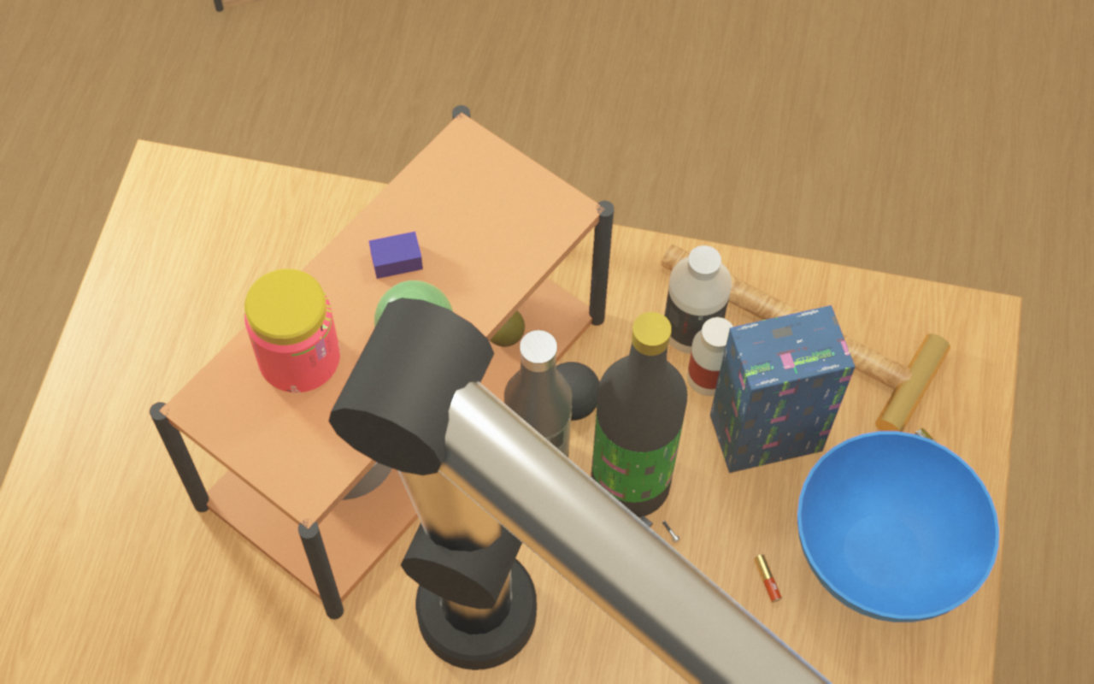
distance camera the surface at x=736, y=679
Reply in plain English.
Roughly 107 centimetres from the viewpoint.

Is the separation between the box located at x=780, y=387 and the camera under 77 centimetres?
no

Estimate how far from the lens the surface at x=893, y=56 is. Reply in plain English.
It's about 280 centimetres away.

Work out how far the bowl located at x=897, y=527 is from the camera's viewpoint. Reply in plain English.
Somewhere near 151 centimetres.

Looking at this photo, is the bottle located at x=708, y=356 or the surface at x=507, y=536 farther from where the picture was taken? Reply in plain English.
The farther one is the bottle located at x=708, y=356.

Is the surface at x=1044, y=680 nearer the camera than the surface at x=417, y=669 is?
no

